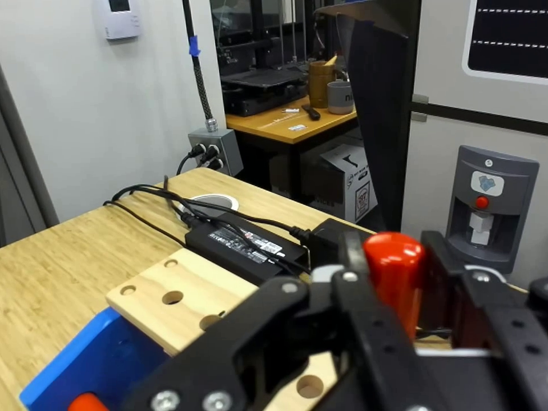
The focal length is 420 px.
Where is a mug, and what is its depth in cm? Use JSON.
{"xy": [339, 87], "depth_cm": 129.3}
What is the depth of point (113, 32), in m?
0.956
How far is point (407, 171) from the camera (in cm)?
69.1
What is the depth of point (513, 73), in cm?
52.7
